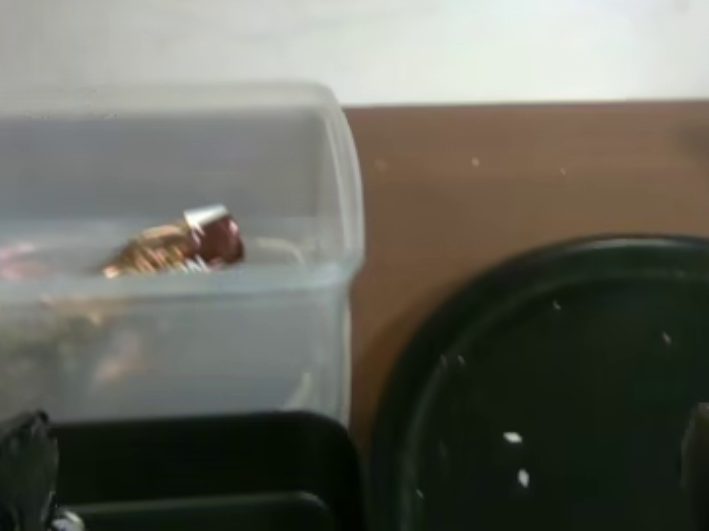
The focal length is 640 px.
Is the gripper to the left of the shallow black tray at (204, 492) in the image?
nope
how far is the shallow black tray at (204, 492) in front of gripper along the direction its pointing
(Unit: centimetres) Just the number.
11.4
